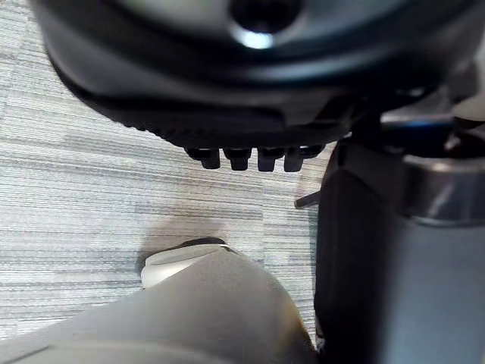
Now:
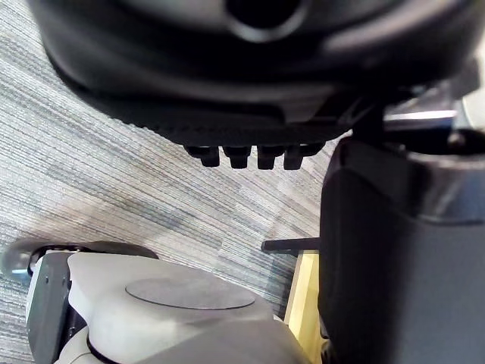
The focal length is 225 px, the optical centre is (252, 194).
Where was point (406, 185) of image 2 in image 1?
on the gripper
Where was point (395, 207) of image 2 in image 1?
on the gripper
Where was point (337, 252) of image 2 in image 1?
on the gripper
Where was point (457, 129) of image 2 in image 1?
moved
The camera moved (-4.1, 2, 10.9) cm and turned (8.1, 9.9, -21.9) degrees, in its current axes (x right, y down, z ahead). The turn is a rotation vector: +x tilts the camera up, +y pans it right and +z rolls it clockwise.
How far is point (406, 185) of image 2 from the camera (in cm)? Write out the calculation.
In image 1: it moves with the camera, so can't triangulate
Estimated depth: about 3.6 cm
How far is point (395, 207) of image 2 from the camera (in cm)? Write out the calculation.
In image 1: it moves with the camera, so can't triangulate
Estimated depth: about 3.8 cm
